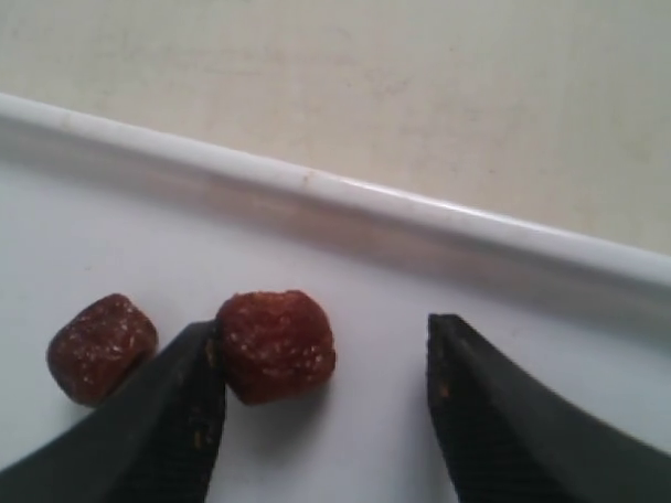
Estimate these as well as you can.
How far apart are the fingertips and the tray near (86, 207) in inches? Leave out the unit.

3.2

